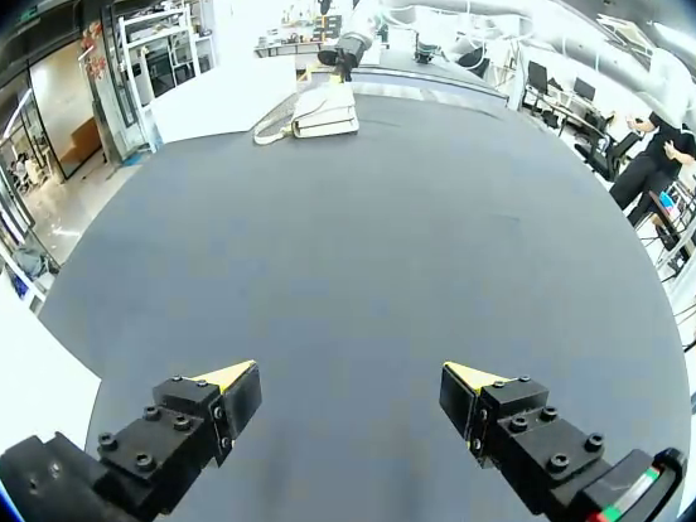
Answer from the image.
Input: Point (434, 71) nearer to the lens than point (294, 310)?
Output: No.
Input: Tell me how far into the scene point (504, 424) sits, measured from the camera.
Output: 5.5 cm.
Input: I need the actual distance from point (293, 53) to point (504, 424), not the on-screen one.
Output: 632.0 cm.
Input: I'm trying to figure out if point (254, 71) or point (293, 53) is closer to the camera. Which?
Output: Point (254, 71).
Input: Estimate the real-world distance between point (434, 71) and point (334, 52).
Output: 115.6 cm.
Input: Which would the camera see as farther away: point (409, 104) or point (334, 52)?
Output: Point (409, 104).
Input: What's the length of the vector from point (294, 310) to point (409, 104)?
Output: 75.3 cm.
